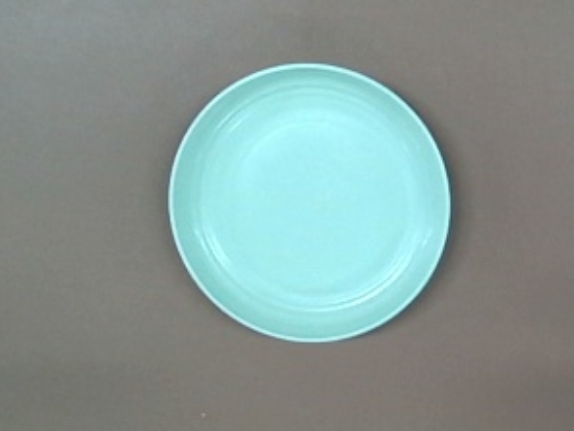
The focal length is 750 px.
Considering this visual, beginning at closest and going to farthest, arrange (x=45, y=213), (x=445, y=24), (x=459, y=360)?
(x=445, y=24), (x=459, y=360), (x=45, y=213)

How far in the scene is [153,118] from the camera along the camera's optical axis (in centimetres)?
57.2

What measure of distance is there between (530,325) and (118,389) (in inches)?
12.78

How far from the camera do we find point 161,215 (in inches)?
22.91

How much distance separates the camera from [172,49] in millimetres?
562

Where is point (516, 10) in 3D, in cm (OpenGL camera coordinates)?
(16.2, 14.5, -51.6)

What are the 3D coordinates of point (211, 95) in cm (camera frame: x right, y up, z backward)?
(-5.2, 8.6, -56.2)

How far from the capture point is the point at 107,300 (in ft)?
1.967

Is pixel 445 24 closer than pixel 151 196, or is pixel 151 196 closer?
pixel 445 24

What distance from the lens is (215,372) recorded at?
0.594 m

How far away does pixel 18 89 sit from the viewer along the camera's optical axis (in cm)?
58.6

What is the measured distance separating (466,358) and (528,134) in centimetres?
17.7

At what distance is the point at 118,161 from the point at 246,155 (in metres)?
0.096

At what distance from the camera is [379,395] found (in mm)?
575

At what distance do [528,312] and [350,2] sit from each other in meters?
0.262

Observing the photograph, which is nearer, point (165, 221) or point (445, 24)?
point (445, 24)

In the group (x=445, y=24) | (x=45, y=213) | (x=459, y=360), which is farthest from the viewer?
(x=45, y=213)

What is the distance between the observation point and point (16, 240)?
23.78 inches

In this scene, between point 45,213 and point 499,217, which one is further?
point 45,213

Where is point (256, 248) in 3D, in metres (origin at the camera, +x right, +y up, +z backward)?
(-0.021, -0.025, -0.567)

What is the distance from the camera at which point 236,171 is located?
561mm

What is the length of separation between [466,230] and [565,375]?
13.9 cm

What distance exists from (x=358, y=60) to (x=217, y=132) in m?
0.113
